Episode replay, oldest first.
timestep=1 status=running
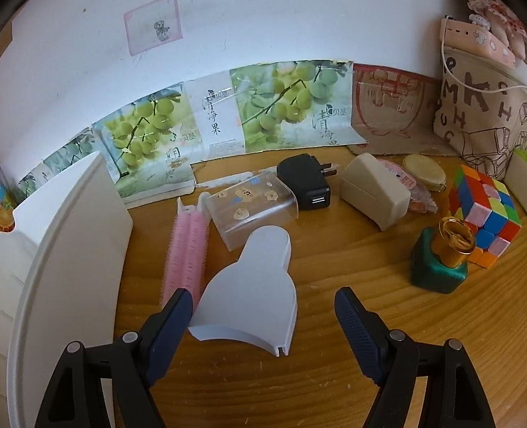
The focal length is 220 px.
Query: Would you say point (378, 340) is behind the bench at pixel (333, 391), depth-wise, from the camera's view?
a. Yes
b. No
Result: b
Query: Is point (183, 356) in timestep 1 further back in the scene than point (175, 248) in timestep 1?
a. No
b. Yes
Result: a
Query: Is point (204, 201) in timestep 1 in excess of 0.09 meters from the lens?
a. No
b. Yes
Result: b
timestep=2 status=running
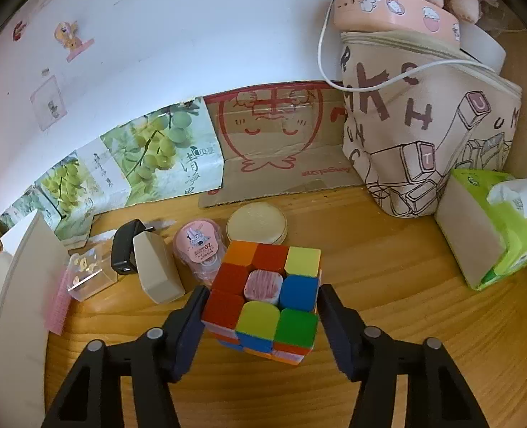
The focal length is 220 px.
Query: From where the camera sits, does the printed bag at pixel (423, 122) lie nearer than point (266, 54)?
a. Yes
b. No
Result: a
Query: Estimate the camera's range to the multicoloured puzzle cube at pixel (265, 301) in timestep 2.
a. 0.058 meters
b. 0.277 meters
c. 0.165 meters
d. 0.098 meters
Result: d
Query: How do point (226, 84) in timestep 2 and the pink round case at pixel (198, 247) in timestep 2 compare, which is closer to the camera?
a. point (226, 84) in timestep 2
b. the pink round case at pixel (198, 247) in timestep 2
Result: b
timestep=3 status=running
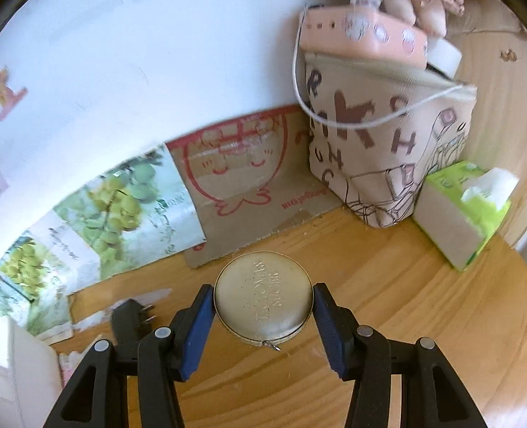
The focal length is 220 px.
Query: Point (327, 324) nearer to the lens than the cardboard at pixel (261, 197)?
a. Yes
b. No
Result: a
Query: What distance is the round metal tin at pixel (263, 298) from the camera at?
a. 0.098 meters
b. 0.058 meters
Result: a
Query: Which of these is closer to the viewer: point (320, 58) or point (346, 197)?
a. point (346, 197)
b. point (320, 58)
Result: b
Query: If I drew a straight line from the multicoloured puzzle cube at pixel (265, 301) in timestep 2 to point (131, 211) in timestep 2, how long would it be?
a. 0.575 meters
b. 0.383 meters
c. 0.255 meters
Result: c
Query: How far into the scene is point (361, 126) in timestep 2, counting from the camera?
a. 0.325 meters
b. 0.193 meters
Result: b
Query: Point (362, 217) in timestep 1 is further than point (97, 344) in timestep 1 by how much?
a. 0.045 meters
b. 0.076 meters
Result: b
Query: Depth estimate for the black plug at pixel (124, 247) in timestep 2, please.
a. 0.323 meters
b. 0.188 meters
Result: b
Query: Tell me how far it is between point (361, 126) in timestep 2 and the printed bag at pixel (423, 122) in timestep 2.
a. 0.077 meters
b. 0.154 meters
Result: a
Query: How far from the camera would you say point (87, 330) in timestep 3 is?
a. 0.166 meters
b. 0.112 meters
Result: a
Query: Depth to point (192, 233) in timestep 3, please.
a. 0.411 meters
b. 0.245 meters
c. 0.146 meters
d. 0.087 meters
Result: b
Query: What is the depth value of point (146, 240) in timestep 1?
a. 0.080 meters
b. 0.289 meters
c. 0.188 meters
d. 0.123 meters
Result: c
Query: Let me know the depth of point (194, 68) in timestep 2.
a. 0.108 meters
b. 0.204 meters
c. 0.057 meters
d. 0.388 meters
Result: b
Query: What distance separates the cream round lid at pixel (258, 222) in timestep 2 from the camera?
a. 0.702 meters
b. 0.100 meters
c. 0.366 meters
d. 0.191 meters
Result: d
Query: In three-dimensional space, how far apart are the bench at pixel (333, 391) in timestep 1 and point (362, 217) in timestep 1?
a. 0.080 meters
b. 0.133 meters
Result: b
